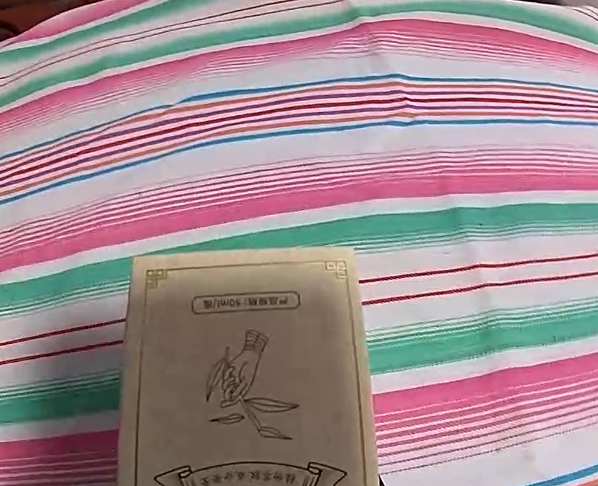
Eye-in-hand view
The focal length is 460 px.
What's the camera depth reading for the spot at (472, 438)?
In camera coordinates, the spot at (472, 438) has a depth of 12.5 centimetres.
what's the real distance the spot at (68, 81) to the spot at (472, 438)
The spot at (68, 81) and the spot at (472, 438) sit about 25.2 centimetres from each other.
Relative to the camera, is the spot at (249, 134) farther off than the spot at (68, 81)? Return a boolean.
False
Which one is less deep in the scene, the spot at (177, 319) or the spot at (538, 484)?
Of the two, the spot at (177, 319) and the spot at (538, 484), the one nearest the camera is the spot at (177, 319).
